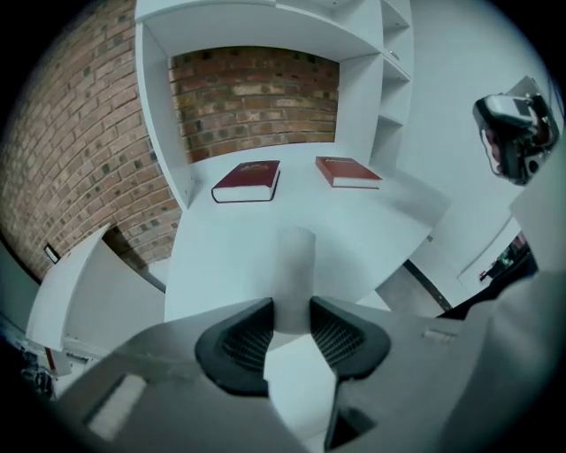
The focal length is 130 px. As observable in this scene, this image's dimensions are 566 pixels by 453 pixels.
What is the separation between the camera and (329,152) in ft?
2.003

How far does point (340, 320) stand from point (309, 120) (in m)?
0.782

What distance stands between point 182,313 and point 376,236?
350 mm

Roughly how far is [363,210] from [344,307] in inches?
11.53

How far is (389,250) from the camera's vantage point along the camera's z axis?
8.76 inches

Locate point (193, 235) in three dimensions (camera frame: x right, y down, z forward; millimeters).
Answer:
(-174, 10, 219)

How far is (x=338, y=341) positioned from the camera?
2.80 inches

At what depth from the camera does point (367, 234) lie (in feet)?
0.816

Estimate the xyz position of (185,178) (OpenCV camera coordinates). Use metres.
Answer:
(-0.314, -0.162, 0.341)

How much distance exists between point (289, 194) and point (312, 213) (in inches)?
3.62

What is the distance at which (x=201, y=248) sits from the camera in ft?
0.660

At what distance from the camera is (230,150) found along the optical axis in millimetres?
516

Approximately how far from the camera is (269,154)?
546 millimetres

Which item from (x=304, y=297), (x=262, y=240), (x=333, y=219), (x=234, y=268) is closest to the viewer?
(x=304, y=297)

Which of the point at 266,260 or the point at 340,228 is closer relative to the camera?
the point at 266,260

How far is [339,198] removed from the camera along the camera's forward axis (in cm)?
33.8

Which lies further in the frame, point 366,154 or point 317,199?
point 366,154

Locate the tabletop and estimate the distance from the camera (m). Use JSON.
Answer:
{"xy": [225, 257], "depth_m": 0.192}
